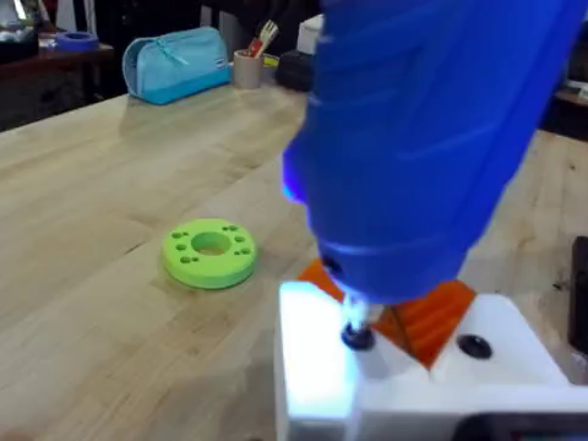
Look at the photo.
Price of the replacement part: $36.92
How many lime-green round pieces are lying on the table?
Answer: There is one lime-green round piece on the table.
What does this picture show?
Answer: A blue tool-like object and a white and orange gripper are seen close up over a light wooden table, with a green disc and some items further back.
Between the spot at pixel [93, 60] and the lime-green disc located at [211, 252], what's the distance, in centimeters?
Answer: Approximately 114.3 cm
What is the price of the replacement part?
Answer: $36.92
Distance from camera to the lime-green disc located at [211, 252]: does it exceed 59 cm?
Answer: No
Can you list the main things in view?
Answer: Green disc, blue tool-like object, white and orange gripper, light blue pouch, cup of utensils, wooden table.
